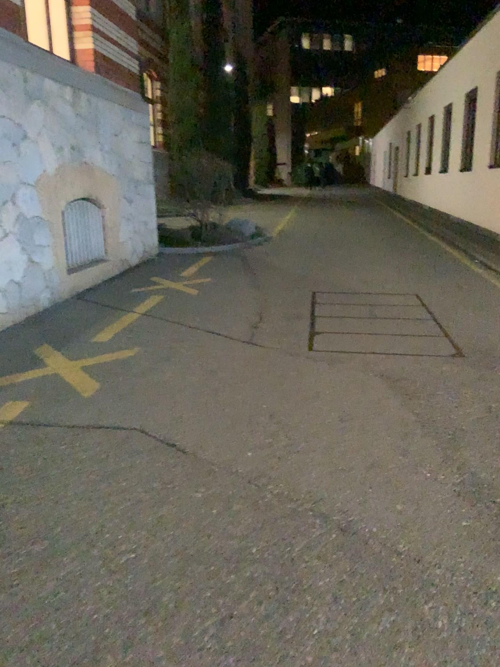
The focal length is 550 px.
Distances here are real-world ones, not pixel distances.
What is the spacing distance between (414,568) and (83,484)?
1459 millimetres

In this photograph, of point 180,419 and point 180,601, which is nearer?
point 180,601

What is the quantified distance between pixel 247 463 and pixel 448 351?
7.52 ft

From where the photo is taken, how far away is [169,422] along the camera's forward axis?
124 inches

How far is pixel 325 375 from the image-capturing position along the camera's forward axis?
3840 millimetres

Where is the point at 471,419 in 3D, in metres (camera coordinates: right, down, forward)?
(1.28, 0.54, 3.19)

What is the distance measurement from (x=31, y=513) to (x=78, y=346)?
87.3 inches

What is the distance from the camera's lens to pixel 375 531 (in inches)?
86.8

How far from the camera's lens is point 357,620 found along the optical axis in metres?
1.76

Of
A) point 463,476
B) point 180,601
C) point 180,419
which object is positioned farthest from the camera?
point 180,419

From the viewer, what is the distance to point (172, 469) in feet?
8.73

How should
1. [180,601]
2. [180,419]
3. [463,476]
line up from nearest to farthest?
[180,601] < [463,476] < [180,419]

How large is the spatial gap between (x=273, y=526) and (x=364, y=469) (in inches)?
25.0

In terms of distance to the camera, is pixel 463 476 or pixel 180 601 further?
pixel 463 476

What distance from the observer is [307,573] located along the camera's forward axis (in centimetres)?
198

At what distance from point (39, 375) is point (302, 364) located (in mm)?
1849

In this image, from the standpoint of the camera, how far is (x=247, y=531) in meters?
2.21

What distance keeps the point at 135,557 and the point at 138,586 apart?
0.50ft

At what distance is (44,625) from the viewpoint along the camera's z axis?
1741mm

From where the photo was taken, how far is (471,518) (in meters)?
2.29

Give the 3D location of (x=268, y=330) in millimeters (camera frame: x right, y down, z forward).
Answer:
(168, 41, 4812)

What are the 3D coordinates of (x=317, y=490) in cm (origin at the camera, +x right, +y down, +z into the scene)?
(31, 74, 250)
